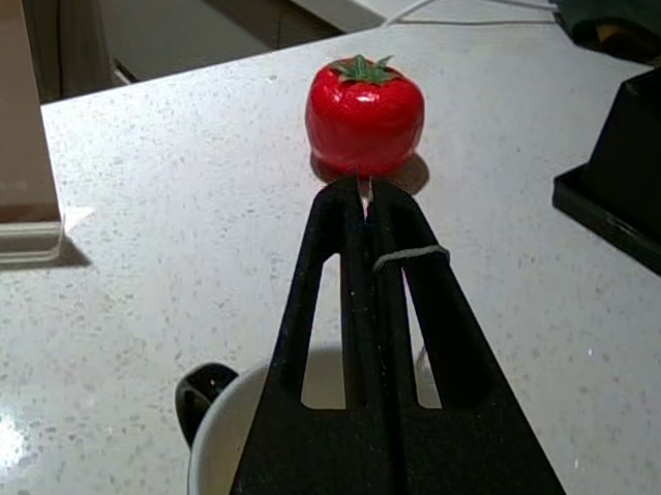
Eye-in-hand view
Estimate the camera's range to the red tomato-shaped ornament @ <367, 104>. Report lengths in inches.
16.0 in.
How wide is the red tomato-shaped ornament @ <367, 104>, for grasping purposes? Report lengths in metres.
0.072 m.
